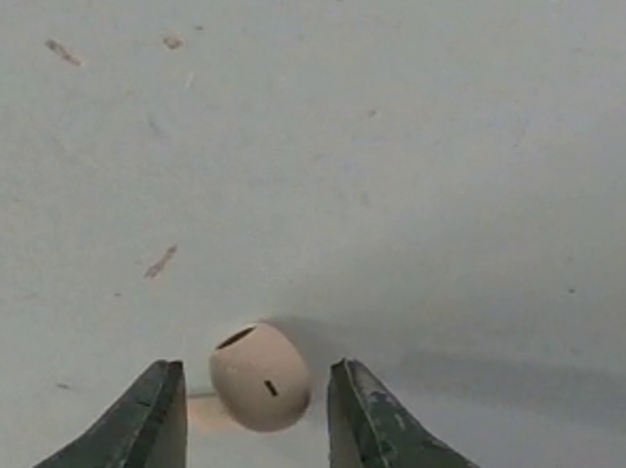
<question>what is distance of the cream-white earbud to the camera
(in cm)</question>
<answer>15.7 cm</answer>
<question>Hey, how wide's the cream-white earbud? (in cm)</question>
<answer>1.9 cm</answer>
